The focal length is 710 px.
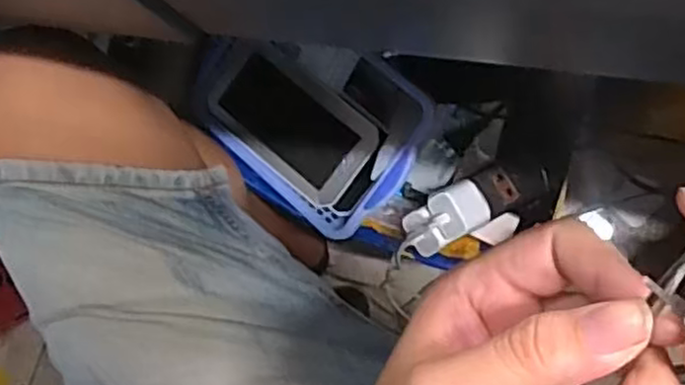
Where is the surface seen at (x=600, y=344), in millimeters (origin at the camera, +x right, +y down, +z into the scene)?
(74, 43, 203)

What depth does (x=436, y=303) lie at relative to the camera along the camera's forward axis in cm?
25.5

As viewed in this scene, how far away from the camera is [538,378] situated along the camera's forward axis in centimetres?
20.9

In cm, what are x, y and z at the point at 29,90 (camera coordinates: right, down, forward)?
(-18.6, -6.1, 42.3)

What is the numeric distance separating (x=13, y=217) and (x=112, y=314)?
85mm

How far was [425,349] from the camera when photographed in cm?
24.4

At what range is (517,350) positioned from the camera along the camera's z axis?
0.213 meters

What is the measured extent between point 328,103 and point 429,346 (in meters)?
0.453

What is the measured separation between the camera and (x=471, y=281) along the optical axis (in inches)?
9.95

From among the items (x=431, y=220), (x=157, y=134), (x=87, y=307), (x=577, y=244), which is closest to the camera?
(x=577, y=244)

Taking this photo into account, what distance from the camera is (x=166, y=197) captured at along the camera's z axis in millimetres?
430

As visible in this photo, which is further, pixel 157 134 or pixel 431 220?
pixel 431 220

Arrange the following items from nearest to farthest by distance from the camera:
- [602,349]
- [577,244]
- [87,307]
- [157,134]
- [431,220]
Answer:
[602,349] < [577,244] < [87,307] < [157,134] < [431,220]

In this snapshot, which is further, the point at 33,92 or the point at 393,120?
the point at 393,120

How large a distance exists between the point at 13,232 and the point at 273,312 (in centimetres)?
16.2

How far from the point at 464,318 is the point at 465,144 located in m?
0.449

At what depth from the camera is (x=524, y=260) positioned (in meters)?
0.246

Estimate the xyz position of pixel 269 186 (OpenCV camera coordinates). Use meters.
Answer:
(-0.070, -0.006, 0.685)

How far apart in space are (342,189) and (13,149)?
30.9 cm

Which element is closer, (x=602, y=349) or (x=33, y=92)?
(x=602, y=349)

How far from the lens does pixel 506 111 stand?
0.666 metres

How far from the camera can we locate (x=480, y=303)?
25.1 centimetres

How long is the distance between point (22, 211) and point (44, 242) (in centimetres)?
2.2
